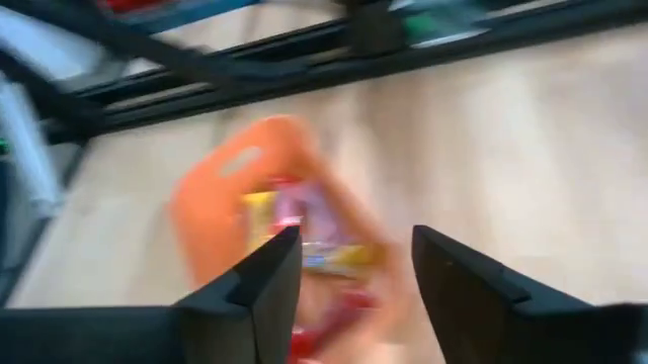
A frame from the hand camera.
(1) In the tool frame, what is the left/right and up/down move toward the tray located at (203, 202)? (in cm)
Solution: 10.1 cm to the left, 3.9 cm down
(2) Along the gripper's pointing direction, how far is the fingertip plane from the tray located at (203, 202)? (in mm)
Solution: approximately 116 mm
